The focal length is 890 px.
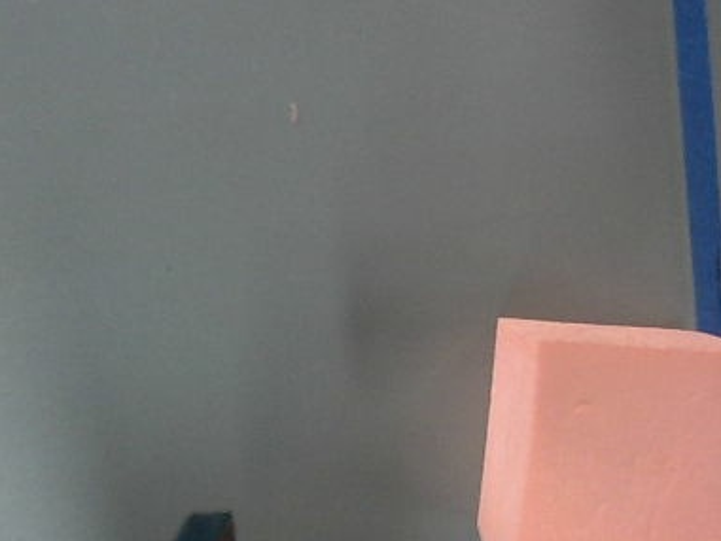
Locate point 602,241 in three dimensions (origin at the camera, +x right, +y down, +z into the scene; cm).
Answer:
(7.1, -0.9, 25.6)

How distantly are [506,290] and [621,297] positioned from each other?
35 mm

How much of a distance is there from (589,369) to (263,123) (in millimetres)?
117

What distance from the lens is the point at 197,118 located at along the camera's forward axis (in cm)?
25.6

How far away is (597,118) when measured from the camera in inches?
10.06

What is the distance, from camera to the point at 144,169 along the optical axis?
25.7 cm

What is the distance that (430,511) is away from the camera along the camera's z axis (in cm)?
25.8

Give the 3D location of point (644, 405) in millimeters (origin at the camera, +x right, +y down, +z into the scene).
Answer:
(65, 31, 196)

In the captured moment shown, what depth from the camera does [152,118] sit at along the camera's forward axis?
256 mm

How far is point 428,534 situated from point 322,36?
14.7 cm

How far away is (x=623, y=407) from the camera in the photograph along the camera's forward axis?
196 millimetres

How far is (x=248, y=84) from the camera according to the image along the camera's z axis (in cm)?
25.6

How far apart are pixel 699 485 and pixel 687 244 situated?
85mm

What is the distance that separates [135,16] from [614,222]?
147 millimetres

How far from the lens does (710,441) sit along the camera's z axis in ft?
0.645

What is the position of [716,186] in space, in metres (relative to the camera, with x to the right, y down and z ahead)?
(0.105, -0.025, 0.256)

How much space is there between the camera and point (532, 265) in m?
0.256
